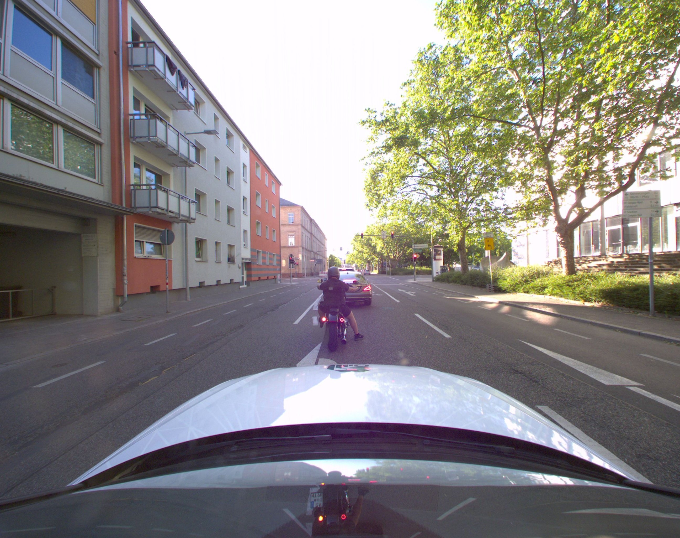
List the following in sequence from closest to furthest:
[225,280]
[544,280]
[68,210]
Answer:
[68,210] → [544,280] → [225,280]

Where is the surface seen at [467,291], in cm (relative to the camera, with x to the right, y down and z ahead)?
(760, 146, 1581)

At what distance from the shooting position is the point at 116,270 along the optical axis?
9.51 metres

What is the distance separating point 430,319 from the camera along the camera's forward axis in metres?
7.76

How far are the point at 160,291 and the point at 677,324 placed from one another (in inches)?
690

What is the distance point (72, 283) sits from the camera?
9.05 m

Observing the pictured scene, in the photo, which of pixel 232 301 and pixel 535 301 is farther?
pixel 232 301

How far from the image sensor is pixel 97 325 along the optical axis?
7.66 metres

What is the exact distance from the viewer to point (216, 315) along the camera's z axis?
366 inches

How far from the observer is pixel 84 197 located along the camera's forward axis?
24.9 ft

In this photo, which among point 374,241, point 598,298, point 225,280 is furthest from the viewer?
point 374,241

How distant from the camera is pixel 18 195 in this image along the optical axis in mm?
6665

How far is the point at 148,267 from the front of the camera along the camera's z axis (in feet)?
35.6

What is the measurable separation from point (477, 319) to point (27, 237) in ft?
51.1

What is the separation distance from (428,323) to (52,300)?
42.3 ft

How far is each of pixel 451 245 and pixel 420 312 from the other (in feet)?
46.1

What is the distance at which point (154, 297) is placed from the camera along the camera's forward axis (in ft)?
37.2

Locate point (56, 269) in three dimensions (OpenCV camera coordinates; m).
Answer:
(-10.30, 0.07, 9.09)

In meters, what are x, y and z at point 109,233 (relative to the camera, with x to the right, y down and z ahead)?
(-8.61, -1.22, 9.32)

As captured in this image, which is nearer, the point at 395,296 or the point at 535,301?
the point at 535,301

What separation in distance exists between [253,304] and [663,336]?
518 inches

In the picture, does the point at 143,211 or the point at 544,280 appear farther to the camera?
the point at 544,280

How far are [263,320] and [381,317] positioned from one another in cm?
375
